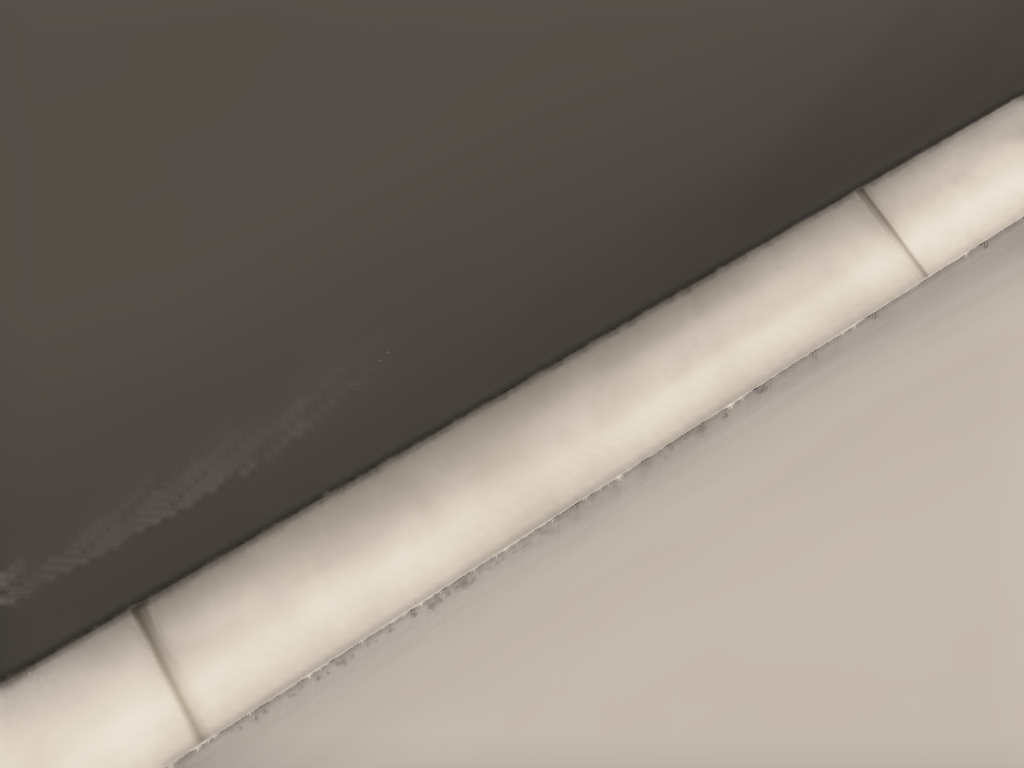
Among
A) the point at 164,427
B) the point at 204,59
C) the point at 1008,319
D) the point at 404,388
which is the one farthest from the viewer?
the point at 404,388

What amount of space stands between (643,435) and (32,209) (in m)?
0.58

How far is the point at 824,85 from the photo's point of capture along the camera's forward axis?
35.9 cm

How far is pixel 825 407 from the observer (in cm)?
22.9

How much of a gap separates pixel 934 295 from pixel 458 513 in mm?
392

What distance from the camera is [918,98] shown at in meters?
0.52

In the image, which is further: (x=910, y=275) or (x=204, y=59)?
(x=910, y=275)

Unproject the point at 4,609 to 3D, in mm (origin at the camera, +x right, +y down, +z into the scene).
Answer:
(-262, 116, 373)

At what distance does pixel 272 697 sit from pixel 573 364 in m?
0.38

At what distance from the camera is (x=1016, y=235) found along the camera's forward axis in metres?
0.52

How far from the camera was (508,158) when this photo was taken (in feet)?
0.76

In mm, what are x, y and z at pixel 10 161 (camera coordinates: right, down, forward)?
(-86, -38, 124)

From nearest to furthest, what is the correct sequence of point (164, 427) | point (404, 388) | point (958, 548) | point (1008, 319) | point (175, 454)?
point (958, 548)
point (1008, 319)
point (164, 427)
point (175, 454)
point (404, 388)

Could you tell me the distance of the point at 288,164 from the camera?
16.9 centimetres

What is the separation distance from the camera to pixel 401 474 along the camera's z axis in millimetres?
627

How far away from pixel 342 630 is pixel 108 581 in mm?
195

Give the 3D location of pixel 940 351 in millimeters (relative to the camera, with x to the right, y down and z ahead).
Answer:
(116, -9, 195)

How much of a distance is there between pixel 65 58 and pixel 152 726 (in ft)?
1.89

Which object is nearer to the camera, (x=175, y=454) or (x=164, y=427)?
(x=164, y=427)

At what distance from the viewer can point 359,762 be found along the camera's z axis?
13.7 centimetres

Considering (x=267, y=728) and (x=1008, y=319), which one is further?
(x=267, y=728)

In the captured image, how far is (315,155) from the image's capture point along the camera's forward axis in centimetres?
17.2

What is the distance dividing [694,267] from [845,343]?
0.16 meters
